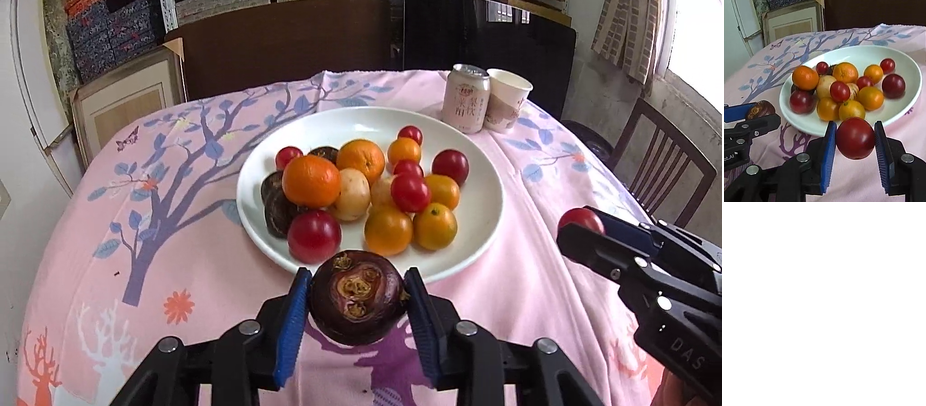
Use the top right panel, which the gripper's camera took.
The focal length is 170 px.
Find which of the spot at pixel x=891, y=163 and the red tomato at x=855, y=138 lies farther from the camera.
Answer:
red tomato at x=855, y=138
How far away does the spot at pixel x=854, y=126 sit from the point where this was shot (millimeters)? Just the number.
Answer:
115
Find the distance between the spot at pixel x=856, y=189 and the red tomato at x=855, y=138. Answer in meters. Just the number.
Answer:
0.10
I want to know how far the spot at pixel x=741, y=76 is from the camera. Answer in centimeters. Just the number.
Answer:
51
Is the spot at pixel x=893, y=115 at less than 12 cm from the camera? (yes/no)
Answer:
No.
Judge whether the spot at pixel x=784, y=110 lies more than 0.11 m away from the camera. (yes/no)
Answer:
Yes.
